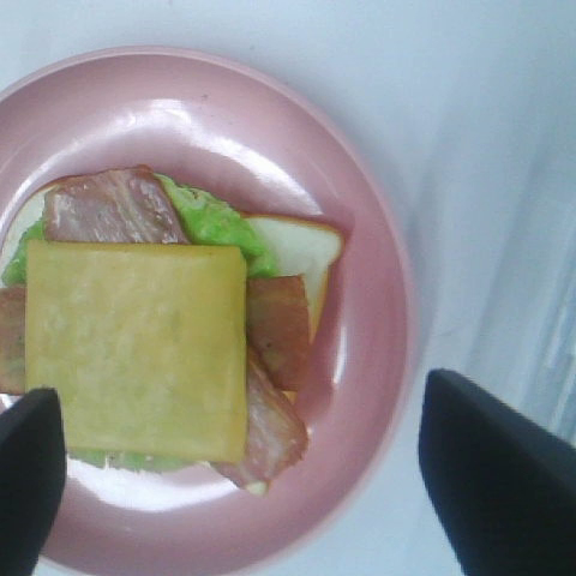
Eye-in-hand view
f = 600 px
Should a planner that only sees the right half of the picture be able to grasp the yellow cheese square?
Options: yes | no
no
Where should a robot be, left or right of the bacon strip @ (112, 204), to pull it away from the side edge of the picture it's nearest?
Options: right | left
right
